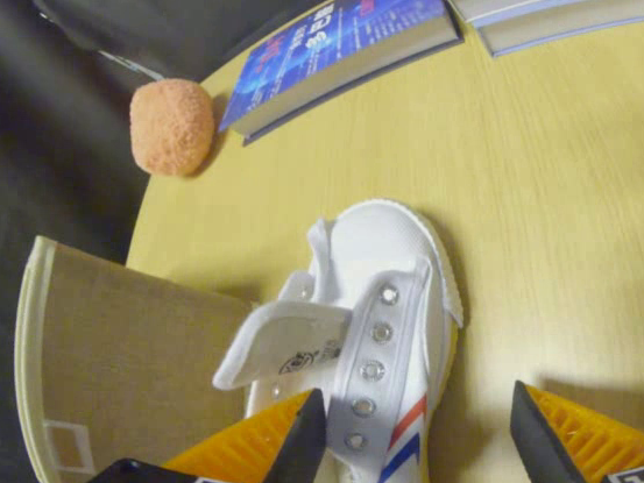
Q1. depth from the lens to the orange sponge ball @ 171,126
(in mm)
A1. About 433 mm.

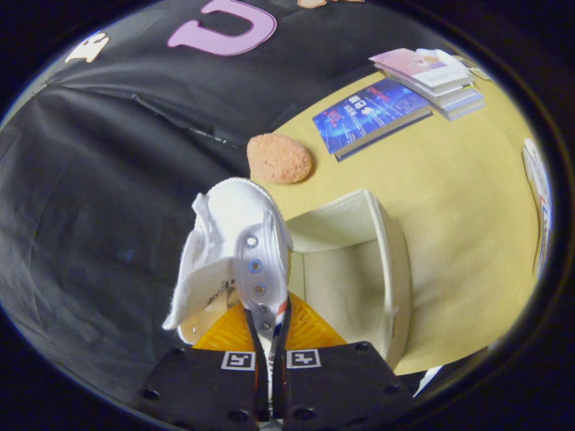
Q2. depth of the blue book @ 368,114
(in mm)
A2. About 353 mm.

